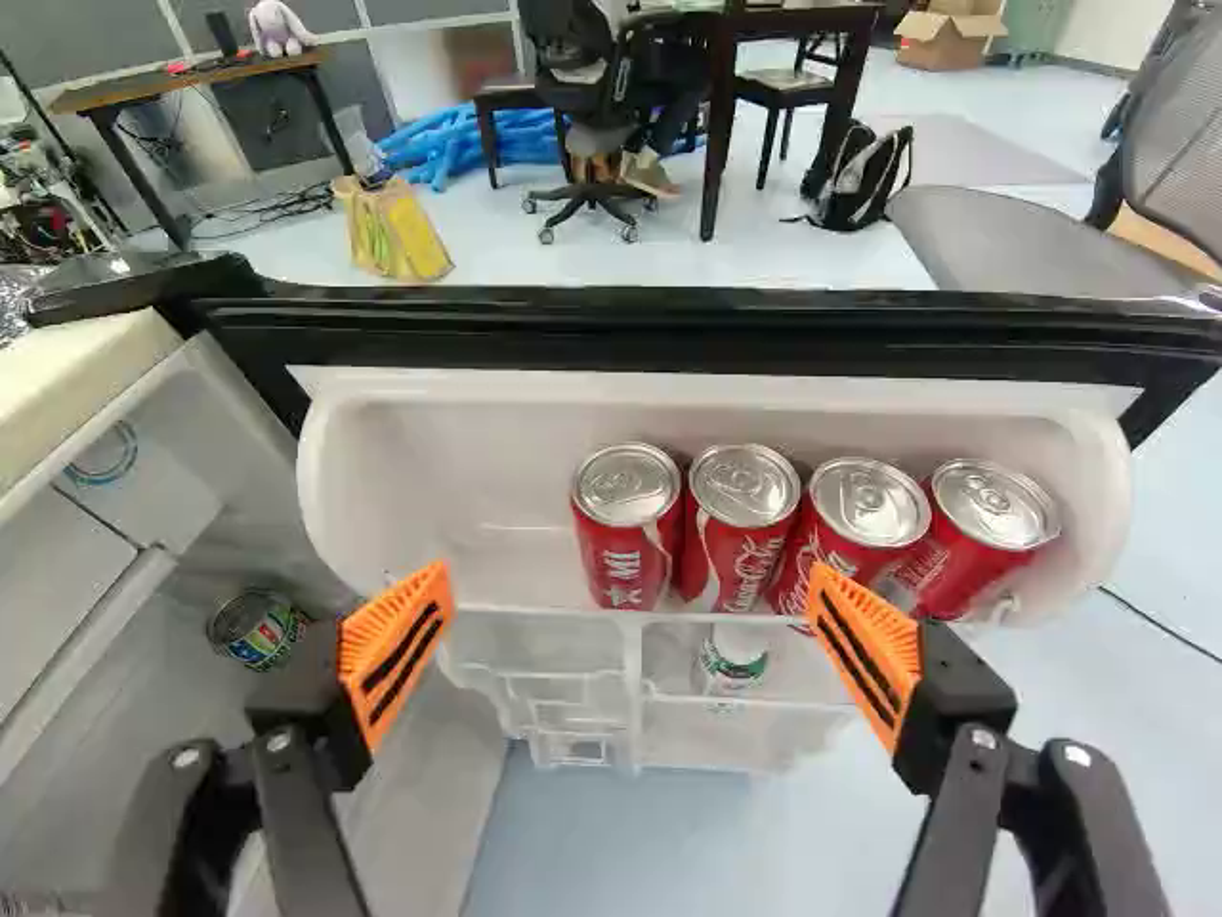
the end red can seen at (625, 501) measured width = 5cm
the end red can seen at (625, 501) depth (from camera) = 22cm
